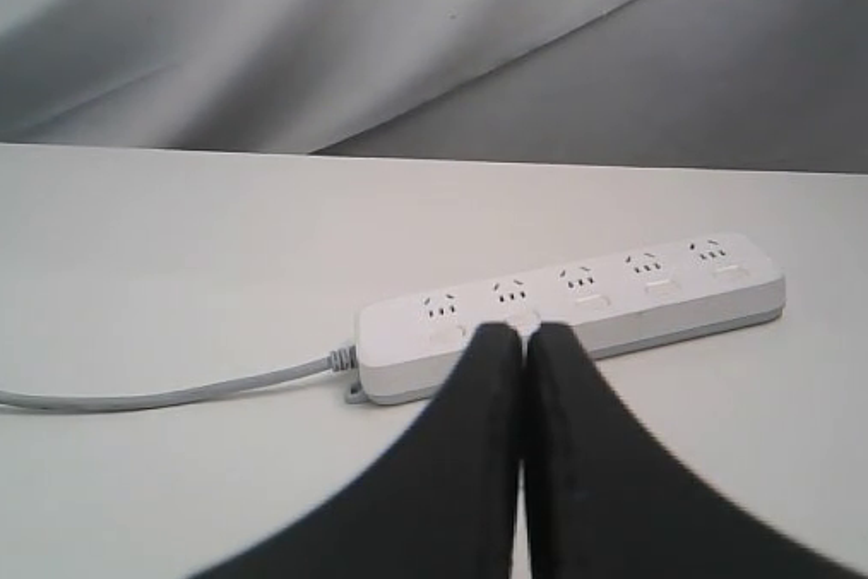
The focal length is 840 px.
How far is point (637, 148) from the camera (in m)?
0.924
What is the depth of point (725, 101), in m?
0.881
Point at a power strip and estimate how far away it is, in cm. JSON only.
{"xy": [641, 298], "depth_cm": 46.4}
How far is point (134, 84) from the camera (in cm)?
103.3
